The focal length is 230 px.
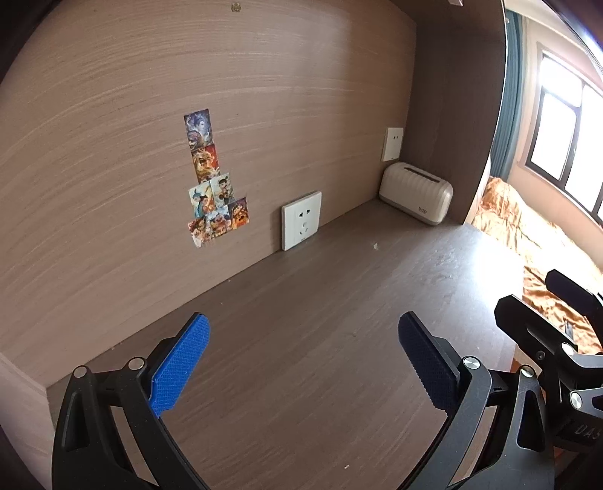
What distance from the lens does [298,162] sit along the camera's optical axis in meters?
0.33

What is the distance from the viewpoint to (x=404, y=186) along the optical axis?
0.48 meters

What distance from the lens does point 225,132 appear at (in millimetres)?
222

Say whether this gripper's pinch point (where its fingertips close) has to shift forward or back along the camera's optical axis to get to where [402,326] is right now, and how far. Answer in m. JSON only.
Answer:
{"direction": "back", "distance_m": 0.027}

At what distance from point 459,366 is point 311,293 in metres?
0.27

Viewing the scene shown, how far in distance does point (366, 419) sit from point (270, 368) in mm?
126

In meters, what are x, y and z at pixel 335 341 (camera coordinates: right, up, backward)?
(0.042, -0.112, -0.274)

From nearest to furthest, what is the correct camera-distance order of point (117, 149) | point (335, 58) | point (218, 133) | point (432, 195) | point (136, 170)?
1. point (117, 149)
2. point (136, 170)
3. point (218, 133)
4. point (335, 58)
5. point (432, 195)

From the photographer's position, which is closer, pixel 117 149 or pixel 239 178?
pixel 117 149

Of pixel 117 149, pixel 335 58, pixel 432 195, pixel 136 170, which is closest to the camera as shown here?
pixel 117 149

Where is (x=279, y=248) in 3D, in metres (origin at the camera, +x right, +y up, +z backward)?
(-0.038, 0.007, -0.398)

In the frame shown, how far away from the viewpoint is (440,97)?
0.39 m

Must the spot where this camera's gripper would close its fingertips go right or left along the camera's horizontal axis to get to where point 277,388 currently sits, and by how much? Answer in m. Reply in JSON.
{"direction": "left", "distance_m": 0.027}

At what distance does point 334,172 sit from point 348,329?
0.27 m

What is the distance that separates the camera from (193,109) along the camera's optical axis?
18.2 cm

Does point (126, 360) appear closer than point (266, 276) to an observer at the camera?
Yes

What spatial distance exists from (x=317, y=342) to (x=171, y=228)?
22.3 centimetres

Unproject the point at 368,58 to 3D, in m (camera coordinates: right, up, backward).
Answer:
(0.116, 0.339, -0.288)

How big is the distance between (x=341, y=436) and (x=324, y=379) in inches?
2.83

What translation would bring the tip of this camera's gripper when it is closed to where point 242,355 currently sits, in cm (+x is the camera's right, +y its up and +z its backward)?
(-7.1, -9.0, -12.4)

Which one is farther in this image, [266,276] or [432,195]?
[432,195]

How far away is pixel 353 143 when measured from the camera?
38.9 cm

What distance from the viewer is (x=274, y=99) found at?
0.24 metres

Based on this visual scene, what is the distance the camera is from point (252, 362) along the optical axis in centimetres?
24.9

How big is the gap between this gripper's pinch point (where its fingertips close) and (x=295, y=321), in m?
0.17

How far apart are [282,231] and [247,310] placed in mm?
138

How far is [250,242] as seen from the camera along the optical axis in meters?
0.34
